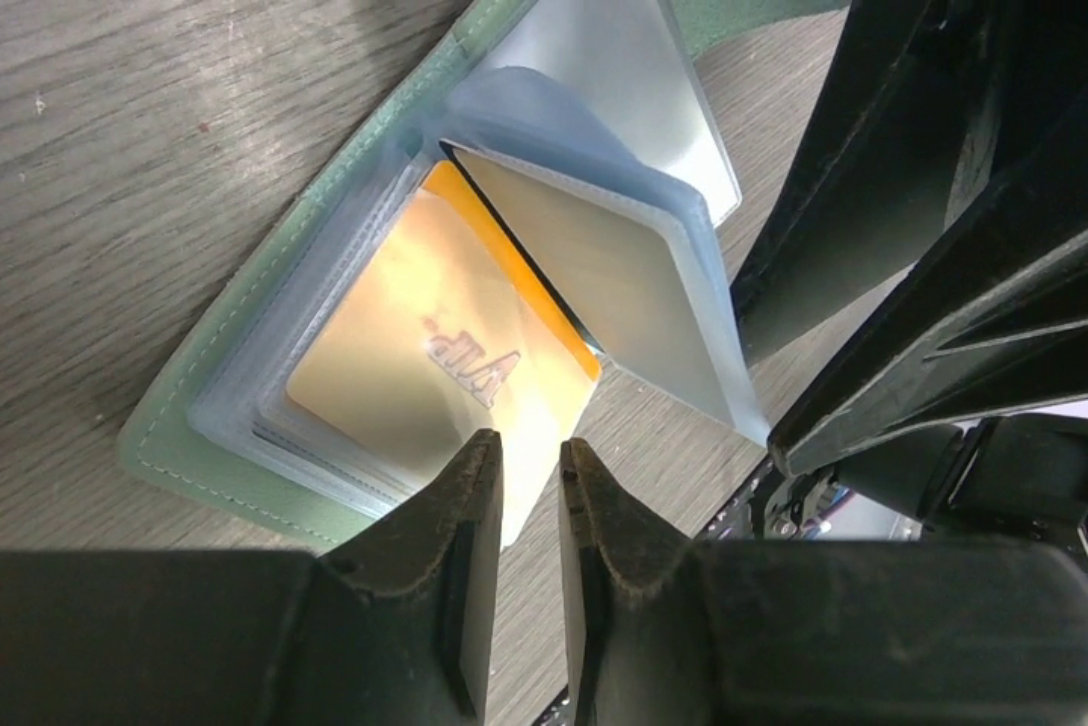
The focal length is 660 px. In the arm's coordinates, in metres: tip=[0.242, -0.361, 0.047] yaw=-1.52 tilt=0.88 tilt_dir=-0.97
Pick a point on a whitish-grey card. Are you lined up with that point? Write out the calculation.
Whitish-grey card: pixel (584, 266)
Where the gripper would land if it went straight down: (496, 428)
Error right in the picture ≈ 0.003 m
Error up in the picture ≈ 0.045 m
Picture right, in the arm's axes = (cos(yaw), sin(yaw)) = (cos(-1.52), sin(-1.52)) = (0.051, -0.999)
Picture up, in the arm's axes = (-sin(yaw), cos(yaw)) = (0.999, 0.051)
Move = error right × picture right + error up × picture up = 0.003 × (0.051, -0.999) + 0.045 × (0.999, 0.051) = (0.045, -0.001) m
Goal = tip + move = (0.242, -0.361) + (0.045, -0.001) = (0.287, -0.362) m
Distance to move = √(0.045² + (-0.001)²) = 0.045 m
Lined up (within 0.02 m)? 0.045 ≥ 0.02, so no
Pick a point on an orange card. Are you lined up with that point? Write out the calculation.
Orange card: pixel (426, 341)
Where the gripper would land if it went straight down: (496, 428)
Error right in the picture ≈ -0.018 m
Error up in the picture ≈ 0.029 m
Picture right, in the arm's axes = (cos(yaw), sin(yaw)) = (cos(-1.52), sin(-1.52)) = (0.051, -0.999)
Picture up, in the arm's axes = (-sin(yaw), cos(yaw)) = (0.999, 0.051)
Move = error right × picture right + error up × picture up = -0.018 × (0.051, -0.999) + 0.029 × (0.999, 0.051) = (0.028, 0.019) m
Goal = tip + move = (0.242, -0.361) + (0.028, 0.019) = (0.270, -0.342) m
Distance to move = √(0.028² + 0.019²) = 0.034 m
Lined up (within 0.02 m)? 0.034 ≥ 0.02, so no
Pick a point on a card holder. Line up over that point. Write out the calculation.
Card holder: pixel (207, 397)
Where the gripper would land if it went straight down: (496, 428)
Error right in the picture ≈ -0.057 m
Error up in the picture ≈ 0.026 m
Picture right, in the arm's axes = (cos(yaw), sin(yaw)) = (cos(-1.52), sin(-1.52)) = (0.051, -0.999)
Picture up, in the arm's axes = (-sin(yaw), cos(yaw)) = (0.999, 0.051)
Move = error right × picture right + error up × picture up = -0.057 × (0.051, -0.999) + 0.026 × (0.999, 0.051) = (0.023, 0.058) m
Goal = tip + move = (0.242, -0.361) + (0.023, 0.058) = (0.265, -0.303) m
Distance to move = √(0.023² + 0.058²) = 0.062 m
Already lined up (within 0.02 m)? 0.062 ≥ 0.02, so no
